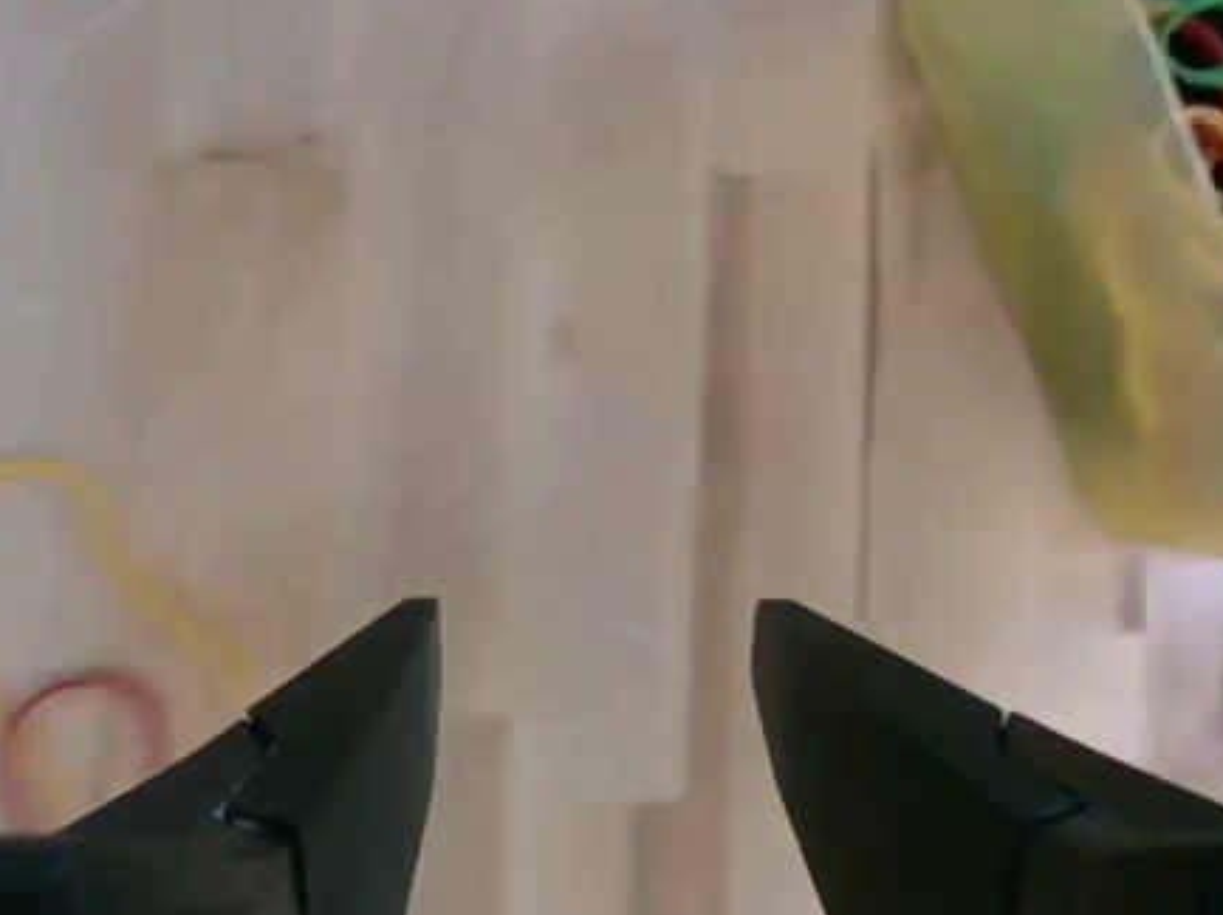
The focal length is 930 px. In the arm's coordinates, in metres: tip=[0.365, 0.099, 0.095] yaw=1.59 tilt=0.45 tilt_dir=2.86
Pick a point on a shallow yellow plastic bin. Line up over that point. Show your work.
Shallow yellow plastic bin: at (1035, 57)
Where the gripper would land: (510, 603)
Error right in the picture ≈ 0.111 m
Error up in the picture ≈ 0.122 m
Picture right, in the arm's axes = (cos(yaw), sin(yaw)) = (cos(1.59), sin(1.59)) = (-0.019, 1.000)
Picture up, in the arm's axes = (-sin(yaw), cos(yaw)) = (-1.000, -0.019)
Move = error right × picture right + error up × picture up = 0.111 × (-0.019, 1.000) + 0.122 × (-1.000, -0.019) = (-0.124, 0.109) m
Goal = tip + move = (0.365, 0.099) + (-0.124, 0.109) = (0.241, 0.208) m
Length of the move = √((-0.124)² + 0.109²) = 0.165 m
Lined up before the move (within 0.02 m)? 0.165 ≥ 0.02, so no
